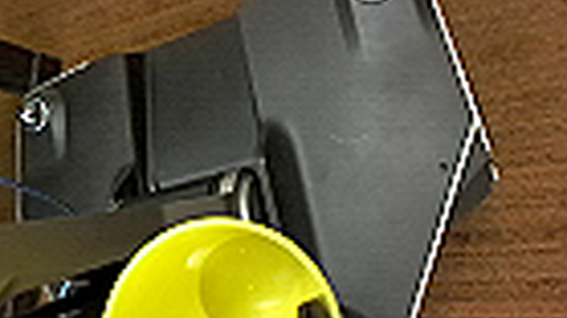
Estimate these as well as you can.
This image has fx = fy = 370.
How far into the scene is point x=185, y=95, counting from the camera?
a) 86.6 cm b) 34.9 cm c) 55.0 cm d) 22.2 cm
c
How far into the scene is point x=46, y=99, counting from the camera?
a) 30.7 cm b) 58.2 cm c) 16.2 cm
b
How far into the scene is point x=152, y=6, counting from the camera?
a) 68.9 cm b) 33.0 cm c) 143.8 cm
a
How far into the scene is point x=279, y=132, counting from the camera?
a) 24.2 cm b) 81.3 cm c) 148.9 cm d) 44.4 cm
d
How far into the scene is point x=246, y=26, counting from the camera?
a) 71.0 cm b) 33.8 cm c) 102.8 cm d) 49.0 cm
d
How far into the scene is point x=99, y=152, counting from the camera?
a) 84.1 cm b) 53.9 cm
b
